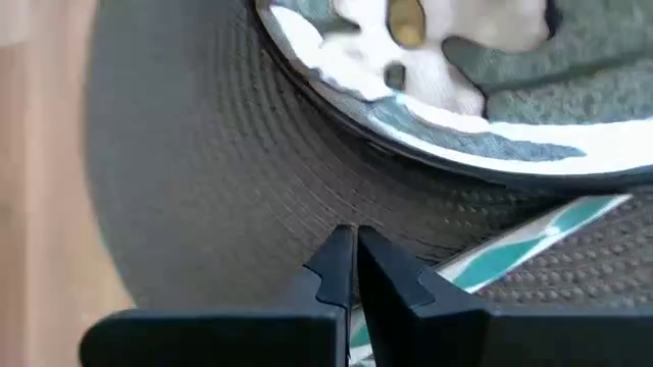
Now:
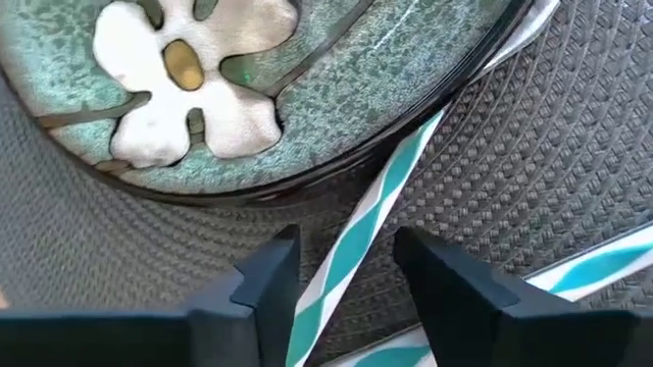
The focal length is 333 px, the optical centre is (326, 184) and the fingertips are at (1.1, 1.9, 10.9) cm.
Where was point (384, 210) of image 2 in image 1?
[535, 248]
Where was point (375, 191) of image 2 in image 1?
[539, 226]
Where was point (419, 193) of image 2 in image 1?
[568, 249]
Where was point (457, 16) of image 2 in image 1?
out of view
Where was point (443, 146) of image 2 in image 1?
[614, 219]
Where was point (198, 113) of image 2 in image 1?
[401, 70]
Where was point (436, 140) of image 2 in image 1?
[612, 211]
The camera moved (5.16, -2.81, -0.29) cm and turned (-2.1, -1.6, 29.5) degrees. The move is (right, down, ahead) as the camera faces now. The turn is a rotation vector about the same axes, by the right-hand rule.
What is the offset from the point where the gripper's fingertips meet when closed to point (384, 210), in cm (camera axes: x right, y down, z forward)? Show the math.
In image 1: (535, 248)
Lens distortion: small
Without the rotation = (535, 248) rotated by (2.1, 1.6, -29.5) degrees = (549, 122)
Disparity in x = 549 − 384 = 165 px
Pixels from centre = 549 − 326 = 223 px
Depth = (focal length × move right − pixels from centre × move ahead) ÷ disparity = (333 × 5.16 − 223 × (-0.29)) ÷ 165 = (1718.28 − (-64.67)) ÷ 165 = 1782.95 ÷ 165 = 10.8 cm
Right of the camera = (x − centre x) × depth ÷ focal length = (384 − 326) × 10.8 ÷ 333 = 1.9 cm
Down from the camera = (y − centre y) × depth ÷ focal length = (210 − 184) × 10.8 ÷ 333 = 0.8 cm
From the fingertips = (right, down, depth) − fingertips = (1.9, 0.8, 10.8) − (1.1, 1.9, 10.9) = (0.8, -1.1, -0.1) cm
Is that point where the fingertips would close? yes
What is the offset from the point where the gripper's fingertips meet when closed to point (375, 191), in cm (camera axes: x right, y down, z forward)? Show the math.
In image 1: (539, 226)
Lens distortion: small
Without the rotation = (539, 226) rotated by (2.1, 1.6, -29.5) degrees = (542, 100)
Disparity in x = 542 − 375 = 167 px
Pixels from centre = 542 − 326 = 216 px
Depth = (focal length × move right − pixels from centre × move ahead) ÷ disparity = (333 × 5.16 − 216 × (-0.29)) ÷ 167 = (1718.28 − (-62.64)) ÷ 167 = 1780.92 ÷ 167 = 10.7 cm
Right of the camera = (x − centre x) × depth ÷ focal length = (375 − 326) × 10.7 ÷ 333 = 1.6 cm
Down from the camera = (y − centre y) × depth ÷ focal length = (191 − 184) × 10.7 ÷ 333 = 0.2 cm
From the fingertips = (right, down, depth) − fingertips = (1.6, 0.2, 10.7) − (1.1, 1.9, 10.9) = (0.5, -1.7, -0.2) cm
Is that point where the fingertips would close? maybe
